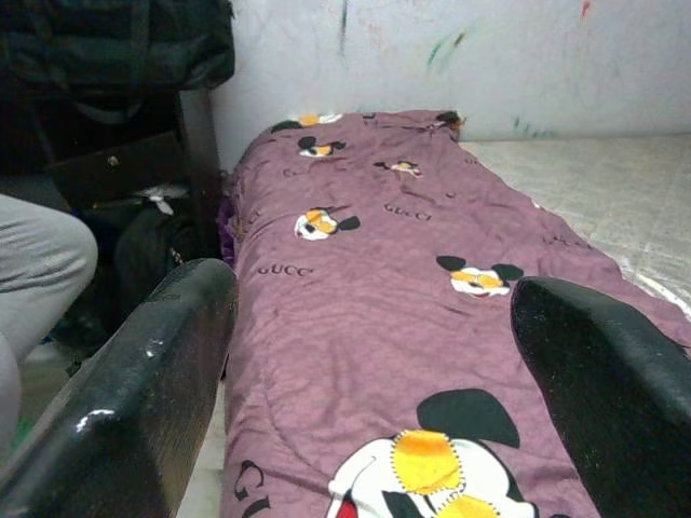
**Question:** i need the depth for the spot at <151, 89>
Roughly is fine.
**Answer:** 883 mm.

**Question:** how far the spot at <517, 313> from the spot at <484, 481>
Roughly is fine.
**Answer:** 383 mm.

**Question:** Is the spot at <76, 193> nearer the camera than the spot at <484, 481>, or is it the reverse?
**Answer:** The spot at <484, 481>.

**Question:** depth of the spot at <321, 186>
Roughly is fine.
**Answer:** 1014 mm.

